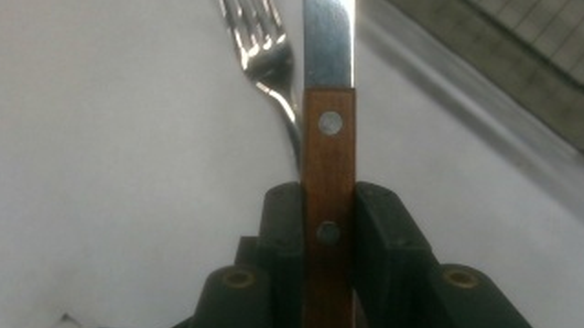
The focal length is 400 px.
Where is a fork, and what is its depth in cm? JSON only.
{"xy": [253, 22], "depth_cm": 18.3}
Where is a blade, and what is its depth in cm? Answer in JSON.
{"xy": [323, 0], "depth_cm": 9.1}
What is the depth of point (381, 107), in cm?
17.7
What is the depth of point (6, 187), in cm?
17.0
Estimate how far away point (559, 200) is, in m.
0.17
